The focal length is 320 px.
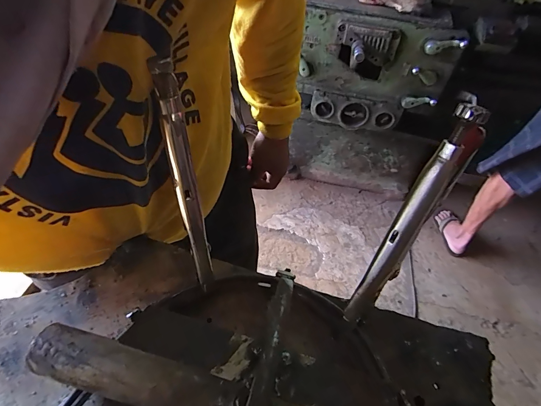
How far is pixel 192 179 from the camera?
20.9 centimetres

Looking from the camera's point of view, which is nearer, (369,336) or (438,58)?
(369,336)

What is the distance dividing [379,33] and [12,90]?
1.125 metres

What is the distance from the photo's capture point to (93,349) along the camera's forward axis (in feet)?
0.671

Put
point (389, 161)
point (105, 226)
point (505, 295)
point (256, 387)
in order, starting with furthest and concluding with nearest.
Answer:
point (389, 161) > point (505, 295) > point (105, 226) > point (256, 387)

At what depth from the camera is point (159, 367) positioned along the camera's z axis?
20.1 centimetres

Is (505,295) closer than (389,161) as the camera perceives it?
Yes

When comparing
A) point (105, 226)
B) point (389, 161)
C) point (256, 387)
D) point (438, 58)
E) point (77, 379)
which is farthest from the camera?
point (389, 161)

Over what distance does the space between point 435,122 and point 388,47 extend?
33.8 centimetres

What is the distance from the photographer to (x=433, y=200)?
19.0 centimetres

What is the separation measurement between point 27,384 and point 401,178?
5.079 ft

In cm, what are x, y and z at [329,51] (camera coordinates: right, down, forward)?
(20.5, -52.6, 110.2)

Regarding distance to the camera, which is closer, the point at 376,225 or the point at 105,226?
the point at 105,226

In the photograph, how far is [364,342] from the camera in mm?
259

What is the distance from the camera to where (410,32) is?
1.000 m

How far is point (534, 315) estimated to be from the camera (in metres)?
1.174

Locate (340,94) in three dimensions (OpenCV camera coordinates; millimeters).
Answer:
(267, -414, 1207)

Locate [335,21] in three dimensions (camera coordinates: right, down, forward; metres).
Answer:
(0.210, -0.589, 1.027)

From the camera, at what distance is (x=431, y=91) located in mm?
1105

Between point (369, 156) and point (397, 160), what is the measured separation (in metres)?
0.126

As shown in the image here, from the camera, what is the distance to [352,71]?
114.0cm

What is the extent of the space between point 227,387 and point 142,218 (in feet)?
0.500

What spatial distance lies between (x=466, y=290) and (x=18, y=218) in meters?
1.416
